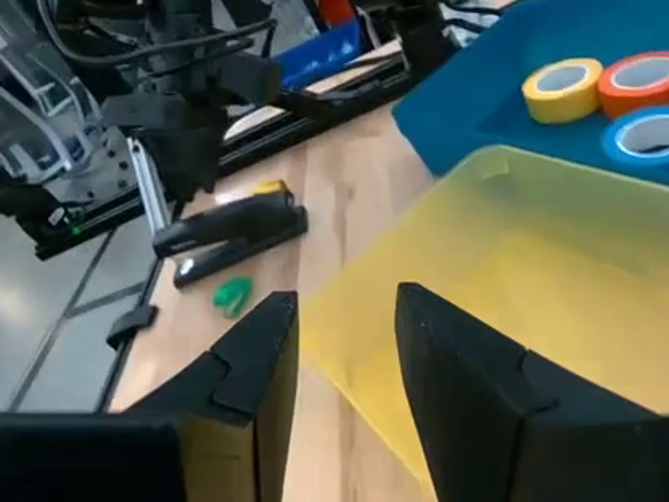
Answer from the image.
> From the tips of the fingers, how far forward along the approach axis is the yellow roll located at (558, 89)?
36.2 cm
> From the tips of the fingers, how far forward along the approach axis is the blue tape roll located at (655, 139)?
24.5 cm
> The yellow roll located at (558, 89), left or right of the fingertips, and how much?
Right by 21.6 cm
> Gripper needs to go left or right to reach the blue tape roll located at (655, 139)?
Right
